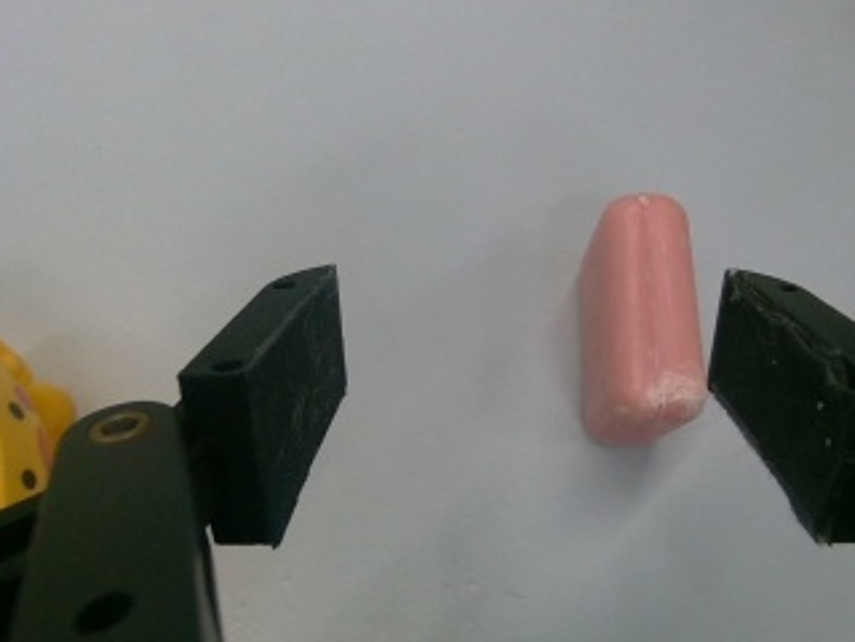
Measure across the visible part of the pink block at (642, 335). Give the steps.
True size: about 8.1 cm
Edge pixels: (637, 196), (646, 442)
Apparent size = sqrt((646 - 637)^2 + (442 - 196)^2) = 246 px
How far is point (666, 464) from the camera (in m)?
0.215
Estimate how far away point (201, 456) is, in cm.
7.5
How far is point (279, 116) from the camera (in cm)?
26.5
